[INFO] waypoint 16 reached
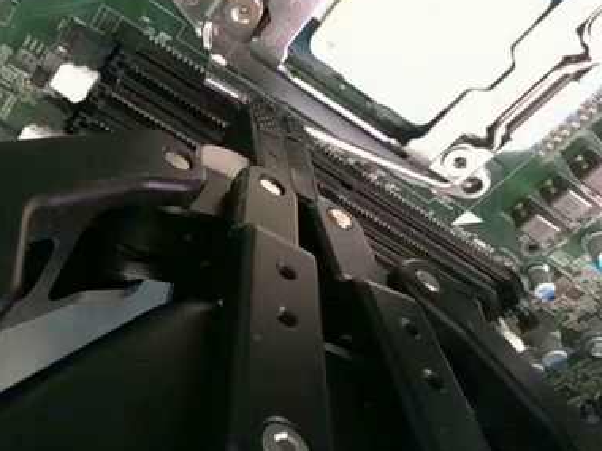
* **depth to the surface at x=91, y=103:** 149 millimetres.
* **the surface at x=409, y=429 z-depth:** 79 millimetres.
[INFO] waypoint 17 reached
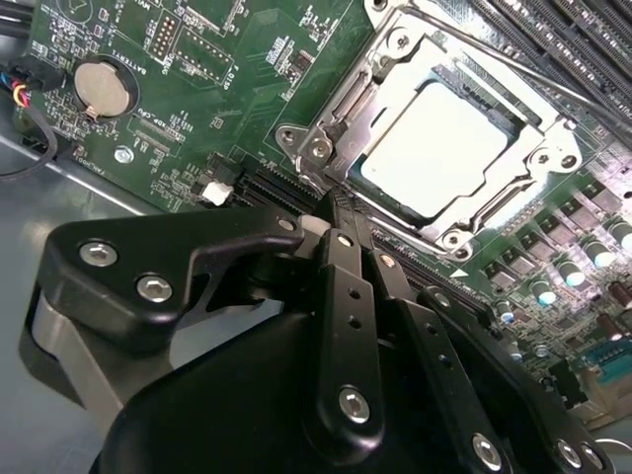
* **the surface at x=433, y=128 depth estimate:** 138 millimetres.
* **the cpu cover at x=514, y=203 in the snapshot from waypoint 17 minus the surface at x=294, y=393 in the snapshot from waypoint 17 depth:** 93 millimetres.
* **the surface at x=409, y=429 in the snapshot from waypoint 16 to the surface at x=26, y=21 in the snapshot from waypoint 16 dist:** 130 millimetres.
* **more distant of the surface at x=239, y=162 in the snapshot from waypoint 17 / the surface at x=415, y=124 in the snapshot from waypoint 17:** The surface at x=239, y=162 in the snapshot from waypoint 17.
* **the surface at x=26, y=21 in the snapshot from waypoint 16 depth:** 147 millimetres.
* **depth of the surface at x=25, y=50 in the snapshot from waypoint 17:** 142 millimetres.
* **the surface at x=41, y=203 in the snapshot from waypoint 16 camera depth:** 81 millimetres.
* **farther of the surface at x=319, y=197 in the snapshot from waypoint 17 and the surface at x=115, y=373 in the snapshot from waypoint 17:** The surface at x=319, y=197 in the snapshot from waypoint 17.
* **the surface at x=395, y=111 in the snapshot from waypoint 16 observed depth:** 159 millimetres.
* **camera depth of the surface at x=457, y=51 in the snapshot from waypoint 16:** 149 millimetres.
